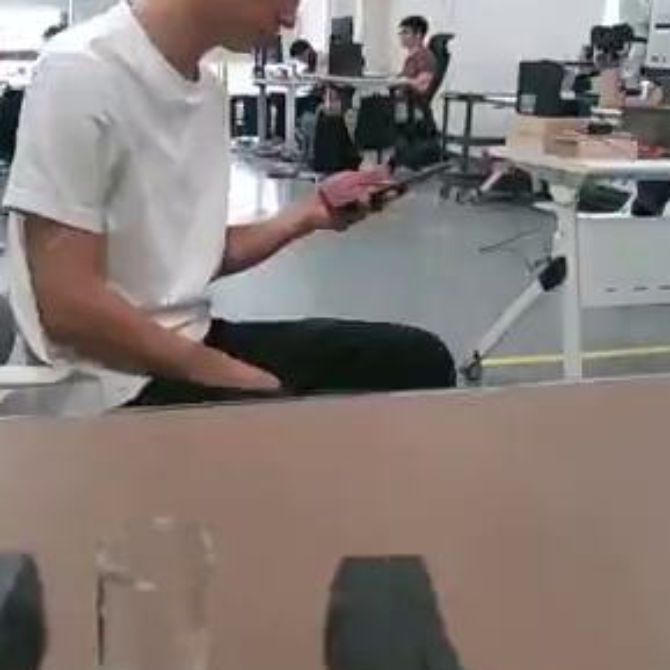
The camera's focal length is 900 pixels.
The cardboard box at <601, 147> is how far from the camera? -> 2336 mm
